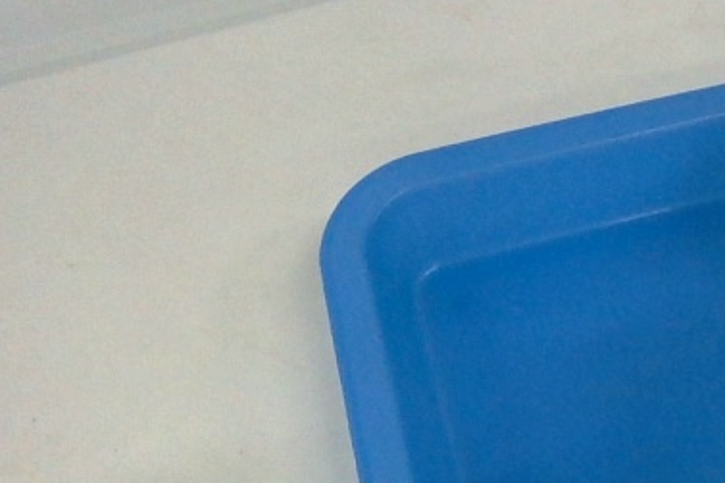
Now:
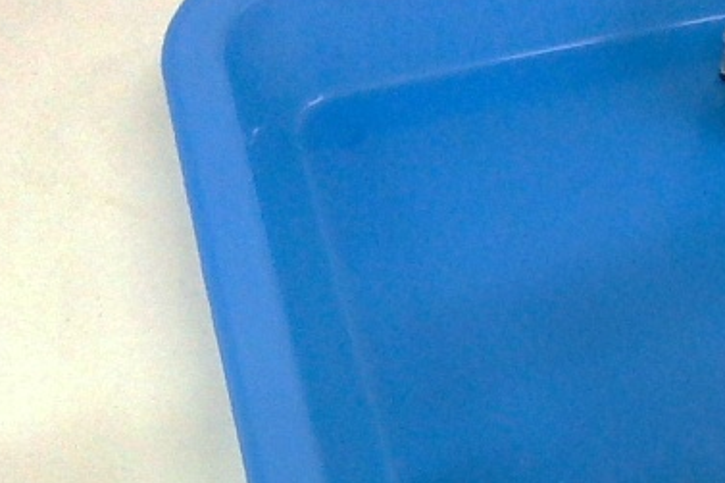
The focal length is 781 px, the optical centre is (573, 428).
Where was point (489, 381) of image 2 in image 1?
out of view
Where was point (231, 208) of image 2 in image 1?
[372, 379]
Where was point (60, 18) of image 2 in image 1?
[236, 198]
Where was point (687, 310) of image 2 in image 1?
out of view
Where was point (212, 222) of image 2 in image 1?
[358, 390]
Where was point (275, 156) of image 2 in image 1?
[401, 319]
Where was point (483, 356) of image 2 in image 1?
out of view
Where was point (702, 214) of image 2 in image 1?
out of view
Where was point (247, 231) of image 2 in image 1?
[383, 398]
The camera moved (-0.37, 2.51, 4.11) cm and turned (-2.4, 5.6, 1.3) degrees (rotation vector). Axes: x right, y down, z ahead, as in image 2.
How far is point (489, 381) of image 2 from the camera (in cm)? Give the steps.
Same point in image 1: out of view, so can't triangulate
Estimated depth: about 18.1 cm
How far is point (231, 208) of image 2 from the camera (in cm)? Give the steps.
Same point in image 1: (372, 379)
Lens distortion: small
Corrected for the turn = (372, 379) rotated by (2.4, -5.6, -1.3) degrees = (286, 350)
Parallax in y = 350 - 208 = 142 px
Pixels from centre = 350 - 428 = -78 px
Depth = (focal length * move down - pixels from centre * move ahead) / parallax = (781 * 2.51 - (-78) * 4.11) / 142 = (1960.31 - (-320.58)) / 142 = 2280.89 / 142 = 16.1 cm
